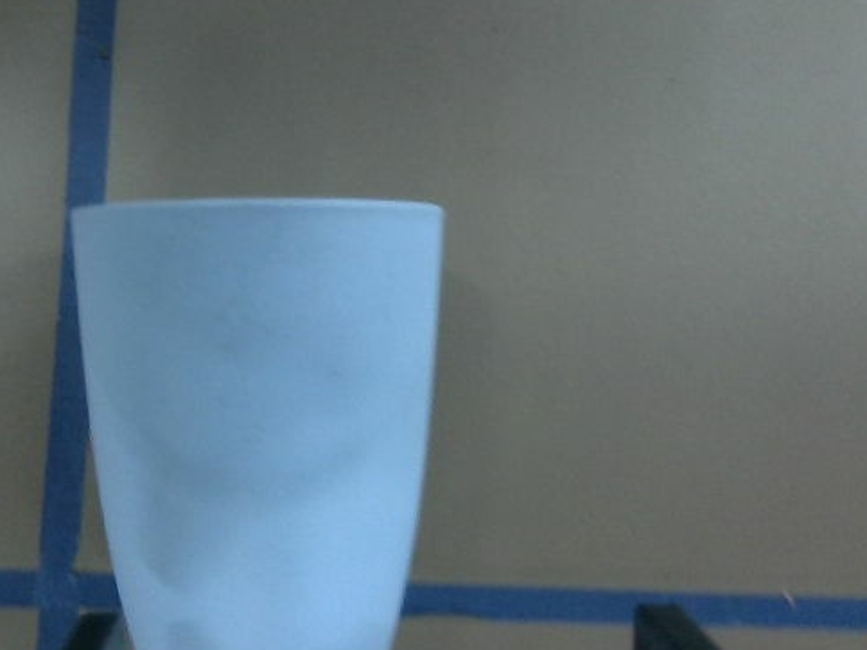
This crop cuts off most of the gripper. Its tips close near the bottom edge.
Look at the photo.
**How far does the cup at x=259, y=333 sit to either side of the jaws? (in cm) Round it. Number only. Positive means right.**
-2

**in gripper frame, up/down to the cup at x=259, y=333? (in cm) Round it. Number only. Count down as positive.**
-6

